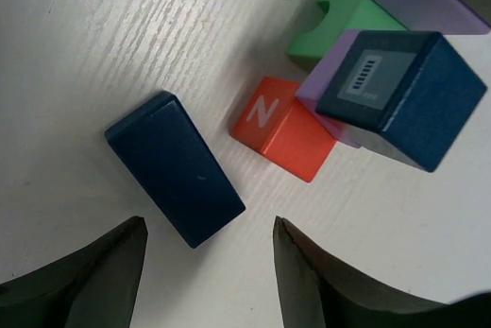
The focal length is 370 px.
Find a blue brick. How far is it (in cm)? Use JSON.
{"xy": [158, 141], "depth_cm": 13.6}
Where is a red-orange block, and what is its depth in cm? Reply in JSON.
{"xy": [275, 125], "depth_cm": 13.5}
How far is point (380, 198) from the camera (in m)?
0.212
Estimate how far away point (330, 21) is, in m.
0.140
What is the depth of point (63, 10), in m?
0.121
